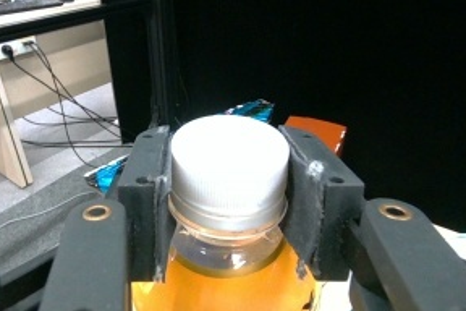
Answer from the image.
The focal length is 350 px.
Q: What would you say the width of the white cap is (millimeters)? Leave out the unit.
A: 28
